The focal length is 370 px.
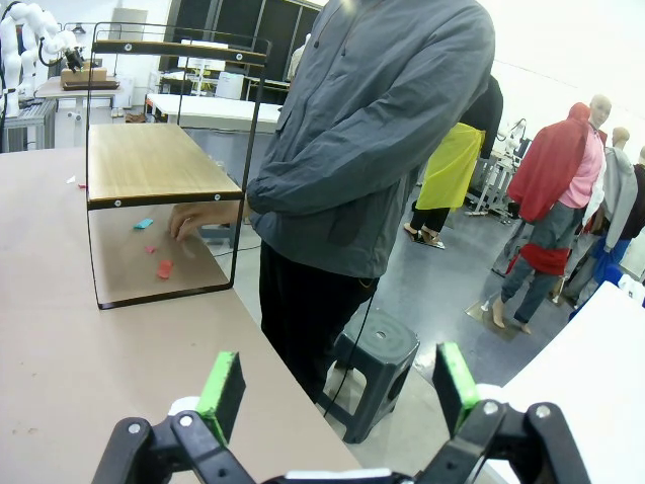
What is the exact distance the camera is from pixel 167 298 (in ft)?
1.62

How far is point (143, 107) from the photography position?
17.300 ft

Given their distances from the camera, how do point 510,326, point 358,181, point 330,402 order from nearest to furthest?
point 358,181, point 330,402, point 510,326

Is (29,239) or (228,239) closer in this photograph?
(29,239)

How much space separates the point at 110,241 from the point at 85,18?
221.83 inches

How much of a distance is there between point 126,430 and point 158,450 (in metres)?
0.01

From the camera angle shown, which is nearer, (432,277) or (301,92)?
(301,92)

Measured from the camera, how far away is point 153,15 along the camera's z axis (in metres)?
4.57

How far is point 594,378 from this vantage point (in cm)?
54.9

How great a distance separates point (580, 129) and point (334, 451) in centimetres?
225.0

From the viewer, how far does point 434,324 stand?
6.880ft

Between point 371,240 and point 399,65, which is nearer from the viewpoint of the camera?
point 399,65

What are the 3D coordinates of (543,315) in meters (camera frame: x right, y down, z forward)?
(1.781, 0.581, 2.525)

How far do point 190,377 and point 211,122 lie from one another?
162.5 cm

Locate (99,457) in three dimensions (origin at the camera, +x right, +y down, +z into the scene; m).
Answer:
(-0.215, 0.205, 0.259)

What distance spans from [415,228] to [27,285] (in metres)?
3.16

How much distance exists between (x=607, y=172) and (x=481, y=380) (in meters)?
2.05

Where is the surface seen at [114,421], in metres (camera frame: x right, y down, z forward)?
(-0.215, 0.184, 0.300)

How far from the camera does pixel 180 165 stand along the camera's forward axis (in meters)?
0.52

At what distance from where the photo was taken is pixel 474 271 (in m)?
2.90

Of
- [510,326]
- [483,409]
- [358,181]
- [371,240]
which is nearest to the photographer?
[483,409]

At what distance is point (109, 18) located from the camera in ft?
13.50

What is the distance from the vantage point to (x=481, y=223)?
4245 millimetres
